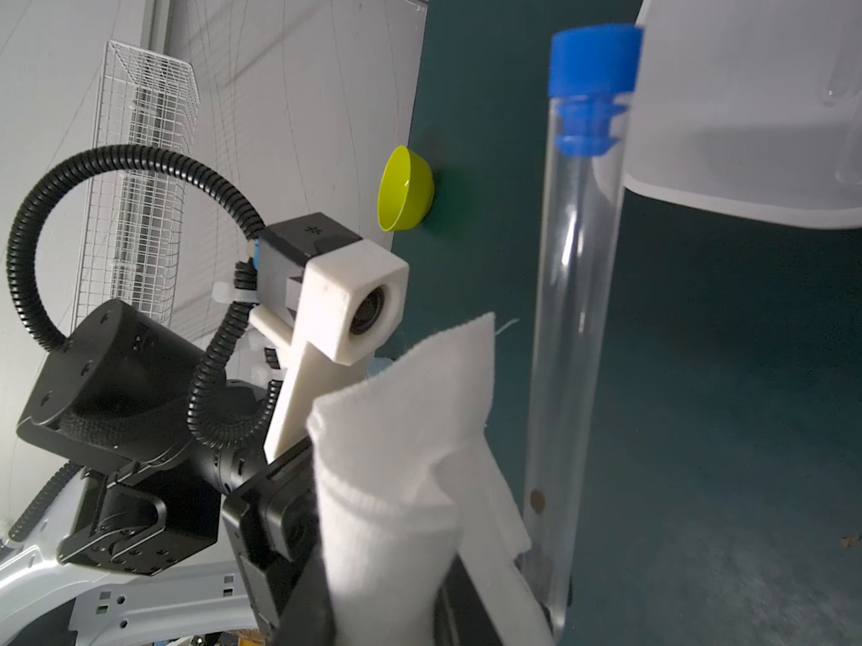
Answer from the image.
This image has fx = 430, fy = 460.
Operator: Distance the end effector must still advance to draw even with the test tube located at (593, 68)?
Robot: 14 mm more.
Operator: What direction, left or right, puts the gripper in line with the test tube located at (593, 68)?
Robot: Right.
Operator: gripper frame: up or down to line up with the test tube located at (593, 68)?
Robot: It's up in the gripper's frame.
